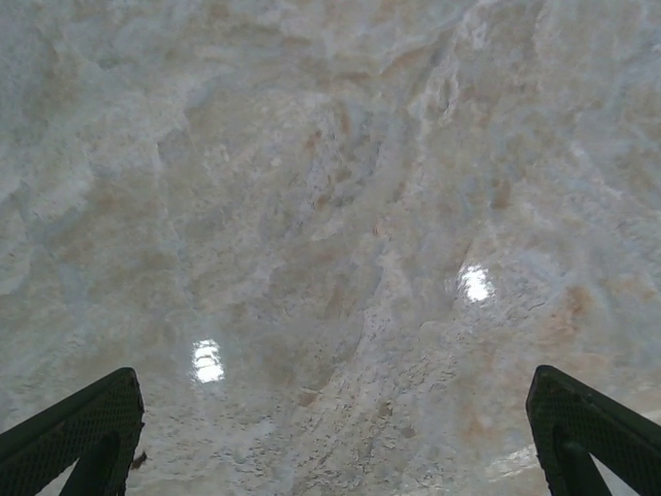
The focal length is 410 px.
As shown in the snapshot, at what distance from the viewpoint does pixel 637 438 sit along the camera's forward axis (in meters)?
0.062

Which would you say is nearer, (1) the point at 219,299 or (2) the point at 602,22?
(1) the point at 219,299

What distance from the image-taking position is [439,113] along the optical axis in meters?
0.214

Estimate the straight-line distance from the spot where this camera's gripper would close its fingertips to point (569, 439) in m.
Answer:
0.049

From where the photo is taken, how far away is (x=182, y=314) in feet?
0.607

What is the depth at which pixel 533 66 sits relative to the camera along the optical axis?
0.728ft

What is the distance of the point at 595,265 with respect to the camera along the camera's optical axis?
0.636 feet

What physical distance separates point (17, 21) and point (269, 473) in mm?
274

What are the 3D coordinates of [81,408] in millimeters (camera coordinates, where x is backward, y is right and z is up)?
(-74, -46, -29)

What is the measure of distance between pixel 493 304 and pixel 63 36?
26.9 cm

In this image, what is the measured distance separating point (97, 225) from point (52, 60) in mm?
103

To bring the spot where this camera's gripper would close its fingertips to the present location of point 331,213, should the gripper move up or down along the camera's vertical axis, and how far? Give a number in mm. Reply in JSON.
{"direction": "up", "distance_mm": 52}

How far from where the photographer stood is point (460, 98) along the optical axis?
0.216 metres

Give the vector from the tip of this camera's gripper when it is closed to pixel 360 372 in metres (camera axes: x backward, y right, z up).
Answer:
(-0.084, 0.013, -0.021)

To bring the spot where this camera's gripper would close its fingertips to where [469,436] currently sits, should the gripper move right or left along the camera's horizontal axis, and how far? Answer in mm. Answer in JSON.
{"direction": "right", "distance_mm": 59}

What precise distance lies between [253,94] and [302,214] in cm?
7.3

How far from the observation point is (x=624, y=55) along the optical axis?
22.5cm

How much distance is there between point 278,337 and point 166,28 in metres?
0.183

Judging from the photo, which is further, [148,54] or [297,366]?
[148,54]

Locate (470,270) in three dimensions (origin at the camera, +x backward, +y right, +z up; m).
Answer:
(-0.192, 0.067, -0.009)

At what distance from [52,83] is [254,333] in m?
0.175

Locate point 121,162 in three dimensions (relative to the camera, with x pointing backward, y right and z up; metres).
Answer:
(-0.204, -0.105, 0.045)

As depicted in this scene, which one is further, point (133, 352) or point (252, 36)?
point (252, 36)

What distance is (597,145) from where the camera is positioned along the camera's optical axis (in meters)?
0.210

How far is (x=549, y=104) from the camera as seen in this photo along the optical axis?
216mm
